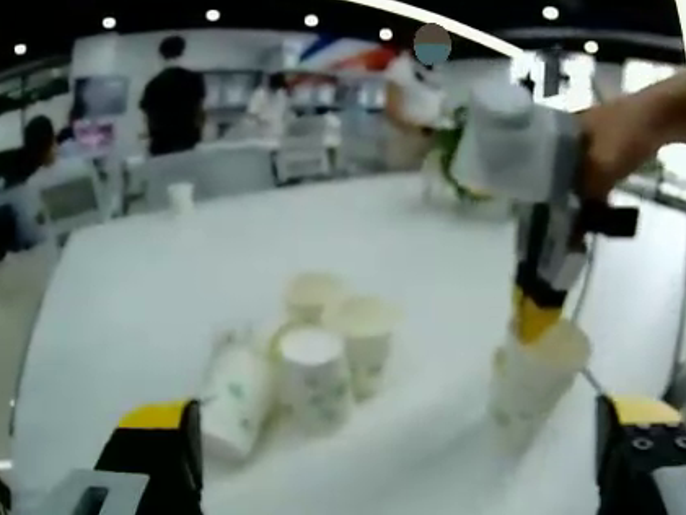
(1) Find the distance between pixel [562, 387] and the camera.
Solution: 0.214 metres
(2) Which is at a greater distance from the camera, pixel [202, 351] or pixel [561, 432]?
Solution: Pixel [202, 351]
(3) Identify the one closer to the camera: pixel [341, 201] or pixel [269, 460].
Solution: Pixel [269, 460]
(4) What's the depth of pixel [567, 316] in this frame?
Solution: 0.439 metres
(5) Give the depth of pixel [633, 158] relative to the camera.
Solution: 0.160 metres
